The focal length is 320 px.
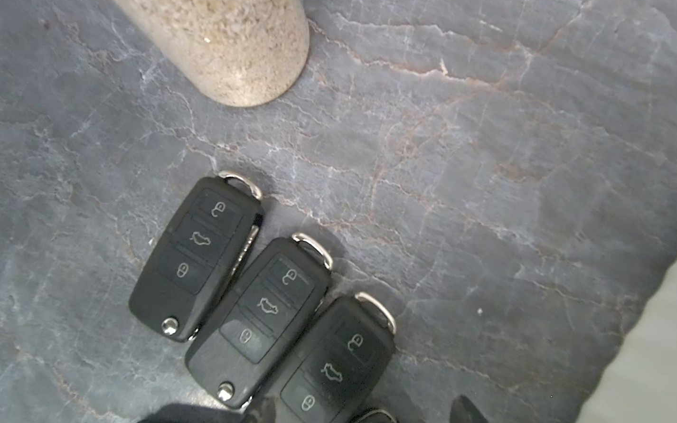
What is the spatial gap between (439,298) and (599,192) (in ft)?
0.275

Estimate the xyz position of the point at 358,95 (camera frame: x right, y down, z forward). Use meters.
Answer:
(0.010, -0.052, 0.156)

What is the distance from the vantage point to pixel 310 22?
0.167 metres

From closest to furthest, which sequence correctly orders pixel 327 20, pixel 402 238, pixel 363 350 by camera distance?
pixel 363 350, pixel 402 238, pixel 327 20

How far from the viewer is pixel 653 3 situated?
0.474 feet

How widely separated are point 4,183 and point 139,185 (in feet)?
0.235

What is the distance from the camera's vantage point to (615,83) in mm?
141

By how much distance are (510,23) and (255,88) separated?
126 millimetres

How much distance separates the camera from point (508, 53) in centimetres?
15.0

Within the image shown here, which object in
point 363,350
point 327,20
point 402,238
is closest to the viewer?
point 363,350

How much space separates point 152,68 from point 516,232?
0.635 ft

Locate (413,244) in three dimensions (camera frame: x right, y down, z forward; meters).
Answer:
(0.034, 0.014, 0.141)

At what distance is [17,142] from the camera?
0.579ft

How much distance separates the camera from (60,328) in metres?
0.156

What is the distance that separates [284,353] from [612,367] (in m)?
0.131

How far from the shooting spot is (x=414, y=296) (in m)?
0.137

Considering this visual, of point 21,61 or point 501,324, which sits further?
point 21,61

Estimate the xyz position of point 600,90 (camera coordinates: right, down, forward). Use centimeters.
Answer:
(12.2, -5.2, 14.1)

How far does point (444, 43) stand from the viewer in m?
0.155

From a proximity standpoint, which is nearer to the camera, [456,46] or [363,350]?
[363,350]

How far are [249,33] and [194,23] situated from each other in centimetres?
1.9

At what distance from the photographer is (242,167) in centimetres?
15.8

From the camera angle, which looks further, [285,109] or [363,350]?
[285,109]
